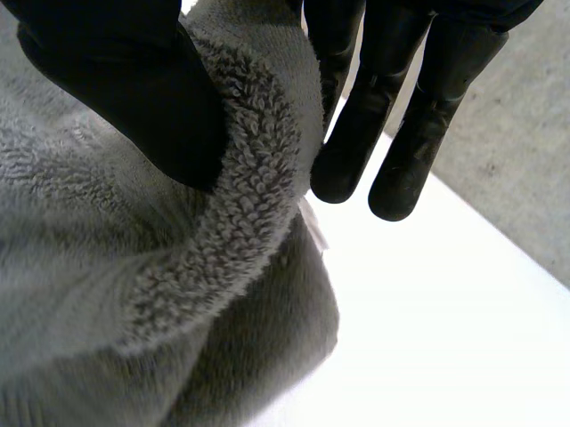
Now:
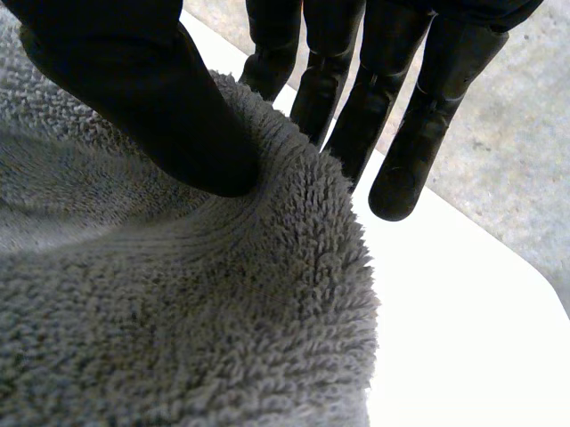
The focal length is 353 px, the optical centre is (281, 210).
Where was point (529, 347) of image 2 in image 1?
out of view
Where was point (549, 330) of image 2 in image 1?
out of view
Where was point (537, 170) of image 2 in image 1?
out of view
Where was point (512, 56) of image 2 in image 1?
out of view
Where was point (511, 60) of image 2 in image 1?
out of view
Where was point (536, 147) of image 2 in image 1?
out of view
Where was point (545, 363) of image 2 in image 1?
out of view
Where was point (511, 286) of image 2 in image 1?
out of view
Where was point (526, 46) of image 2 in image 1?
out of view
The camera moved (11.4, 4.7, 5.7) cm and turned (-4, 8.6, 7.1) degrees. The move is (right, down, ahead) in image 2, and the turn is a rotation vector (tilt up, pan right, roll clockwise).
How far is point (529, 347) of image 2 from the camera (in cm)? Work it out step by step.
Match in image 1: out of view, so can't triangulate
Depth ≈ 36.9 cm
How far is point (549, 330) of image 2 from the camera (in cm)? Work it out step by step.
Match in image 1: out of view, so can't triangulate
Depth ≈ 42.8 cm
